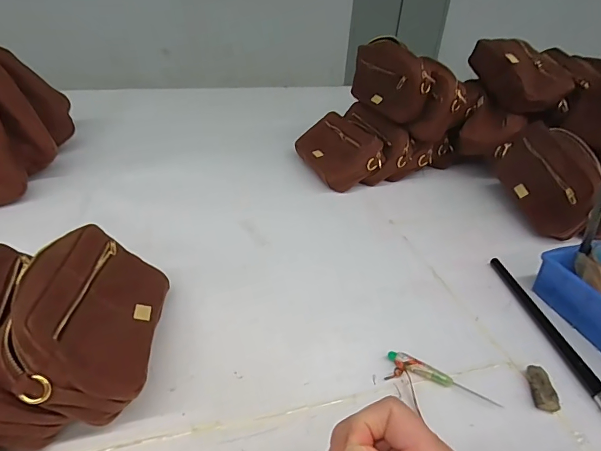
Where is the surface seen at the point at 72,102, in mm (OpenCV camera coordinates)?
(-518, -280, 933)

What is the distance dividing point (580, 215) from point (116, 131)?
90.0 centimetres

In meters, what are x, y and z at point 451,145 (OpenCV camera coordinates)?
(0.323, -0.172, 0.877)

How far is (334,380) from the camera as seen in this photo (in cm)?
43.3

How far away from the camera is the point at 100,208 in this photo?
0.71m

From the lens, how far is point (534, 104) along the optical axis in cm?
74.0

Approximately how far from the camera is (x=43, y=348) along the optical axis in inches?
12.31

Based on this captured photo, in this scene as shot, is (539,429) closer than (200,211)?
Yes

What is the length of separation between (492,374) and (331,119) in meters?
0.60

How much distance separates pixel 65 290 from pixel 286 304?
252 mm

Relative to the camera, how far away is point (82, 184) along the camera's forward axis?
75.3 cm

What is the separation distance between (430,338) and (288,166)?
501 millimetres

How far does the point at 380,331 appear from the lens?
1.624ft

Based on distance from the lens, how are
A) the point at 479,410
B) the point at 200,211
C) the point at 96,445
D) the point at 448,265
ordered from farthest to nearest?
1. the point at 200,211
2. the point at 448,265
3. the point at 479,410
4. the point at 96,445

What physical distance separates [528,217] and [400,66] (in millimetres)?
357

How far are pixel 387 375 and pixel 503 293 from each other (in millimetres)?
233

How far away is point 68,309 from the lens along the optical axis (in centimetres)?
35.8

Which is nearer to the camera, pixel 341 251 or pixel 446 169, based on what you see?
pixel 341 251

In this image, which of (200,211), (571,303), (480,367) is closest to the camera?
(480,367)

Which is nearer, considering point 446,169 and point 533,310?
point 533,310

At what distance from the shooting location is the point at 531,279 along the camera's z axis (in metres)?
0.57

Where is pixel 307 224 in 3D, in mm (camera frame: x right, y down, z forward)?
(12, -2, 711)

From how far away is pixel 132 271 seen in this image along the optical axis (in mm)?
466
